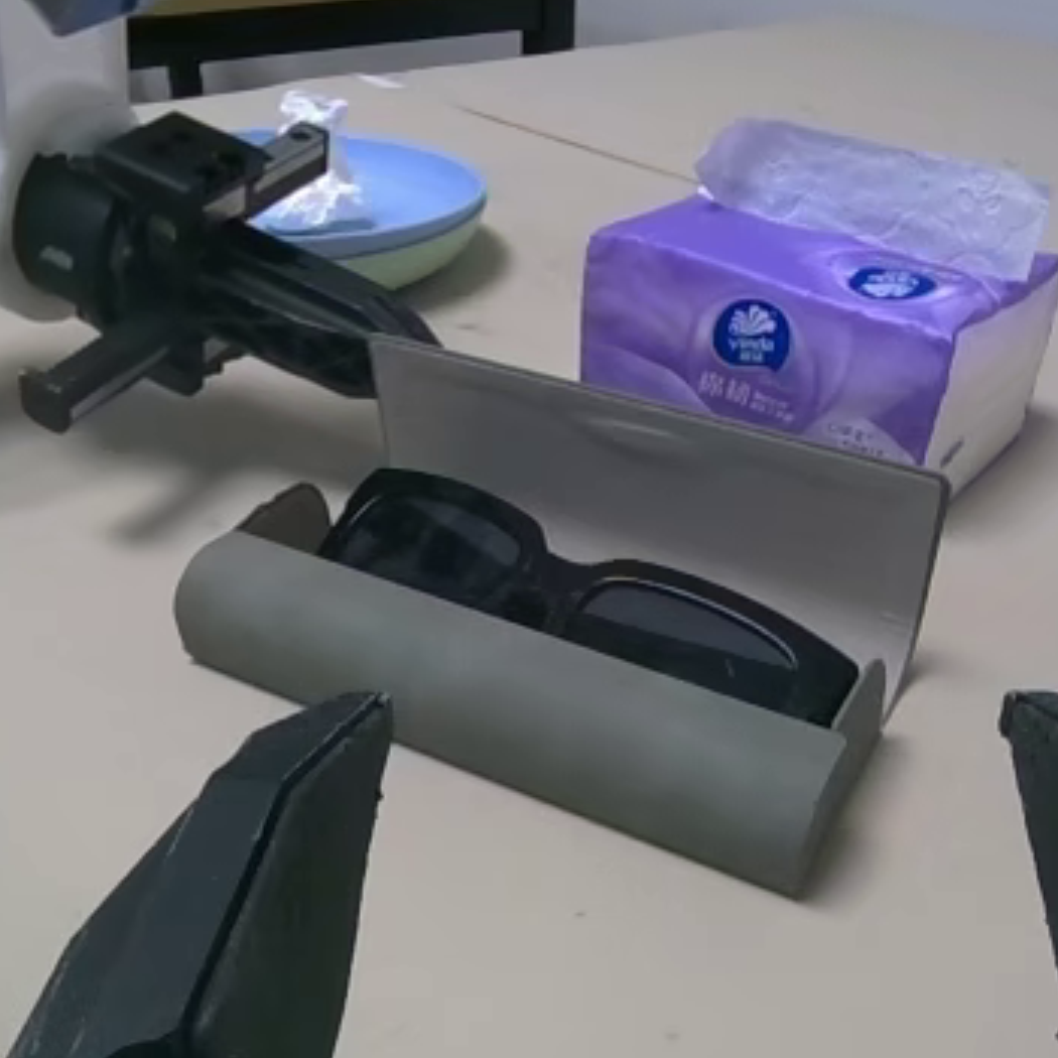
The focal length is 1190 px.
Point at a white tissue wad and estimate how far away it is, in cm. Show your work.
Position in the image: (935, 210)
Edge pixels: (702, 157), (1041, 232)
Apparent size = √((1041 − 702)² + (232 − 157)²) = 347 px
Physical size ≈ 10.7 cm
Distance from the camera = focal length × physical size ÷ apparent size = 1190 × 10.7 ÷ 347 = 36.7 cm
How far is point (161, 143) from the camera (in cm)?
32.2
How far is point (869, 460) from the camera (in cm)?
26.9
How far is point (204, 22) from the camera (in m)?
1.24
